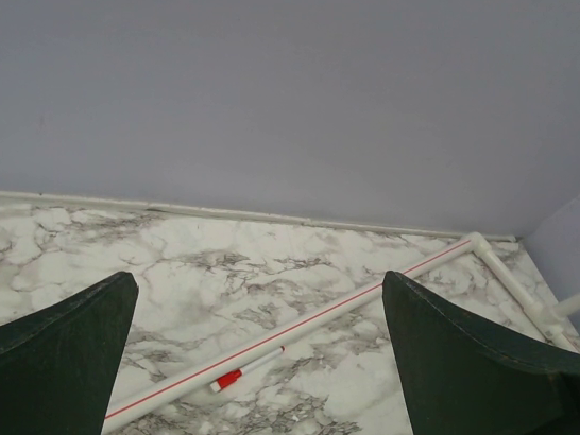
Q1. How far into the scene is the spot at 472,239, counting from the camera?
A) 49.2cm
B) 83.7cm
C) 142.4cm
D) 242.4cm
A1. B)

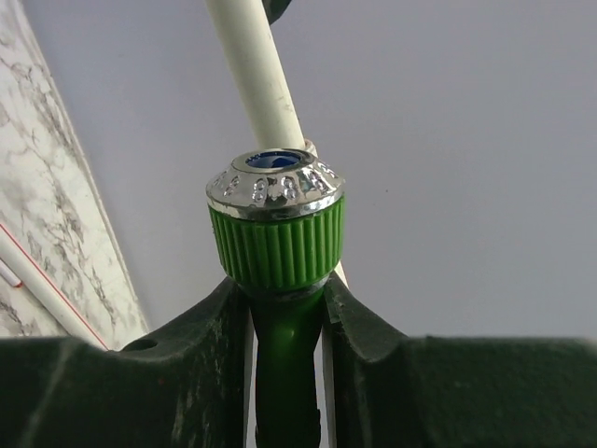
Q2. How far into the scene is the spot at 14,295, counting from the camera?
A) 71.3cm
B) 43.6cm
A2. B)

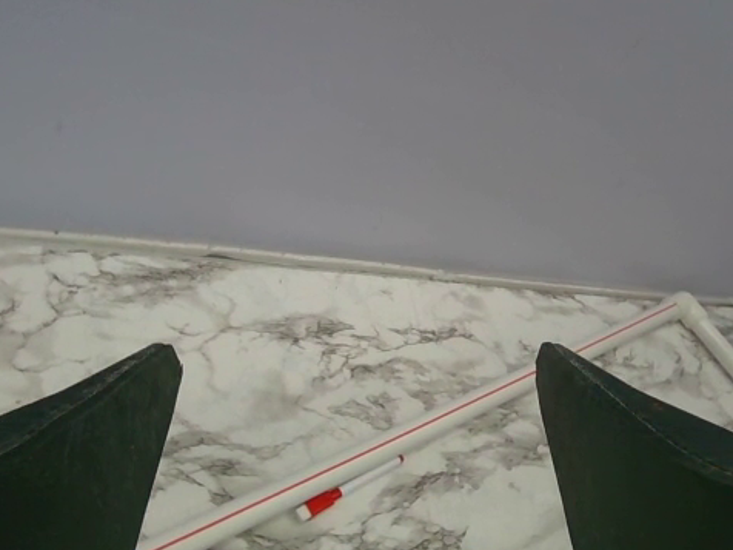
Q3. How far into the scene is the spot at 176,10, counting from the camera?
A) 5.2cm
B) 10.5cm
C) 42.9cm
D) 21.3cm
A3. C)

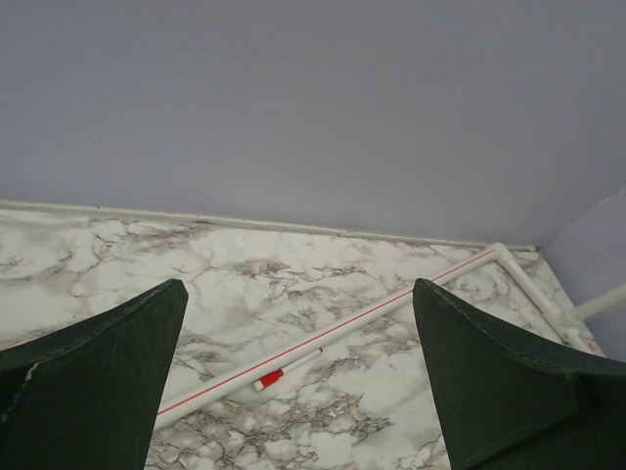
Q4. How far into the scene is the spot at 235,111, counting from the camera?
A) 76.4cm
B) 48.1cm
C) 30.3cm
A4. B)

